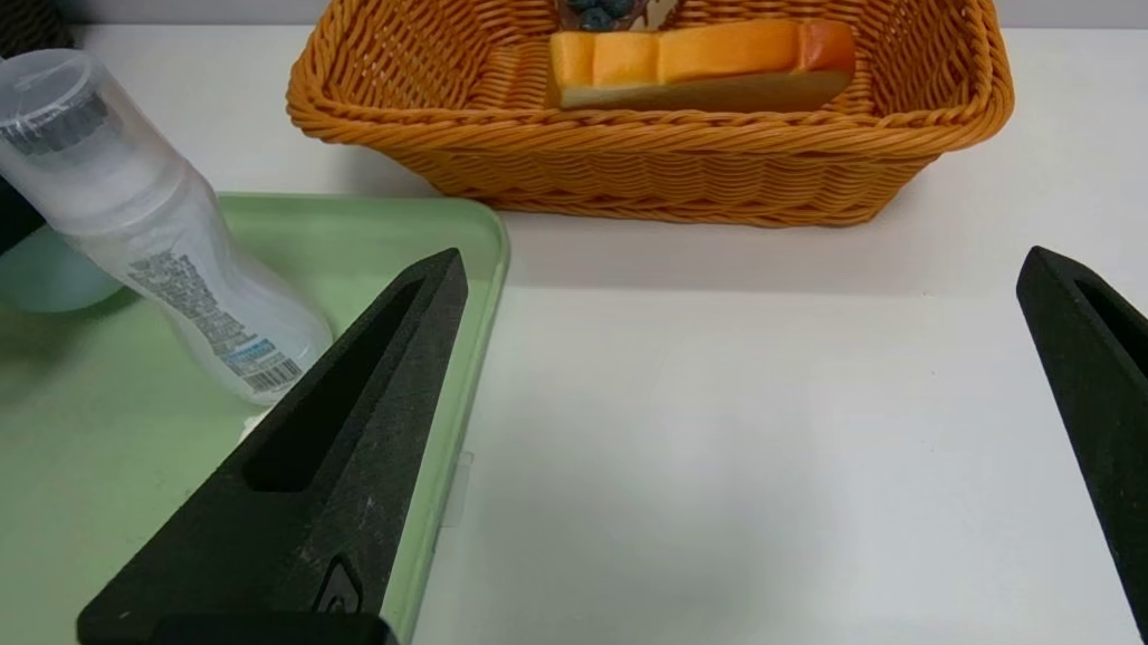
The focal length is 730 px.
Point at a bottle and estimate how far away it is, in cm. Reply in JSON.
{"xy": [53, 123], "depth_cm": 19.3}
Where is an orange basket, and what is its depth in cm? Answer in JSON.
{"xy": [420, 70], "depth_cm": 37.6}
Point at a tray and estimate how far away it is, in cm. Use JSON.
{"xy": [97, 424], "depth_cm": 30.9}
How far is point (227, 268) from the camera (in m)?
0.252
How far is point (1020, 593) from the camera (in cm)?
25.4
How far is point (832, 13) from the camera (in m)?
0.413
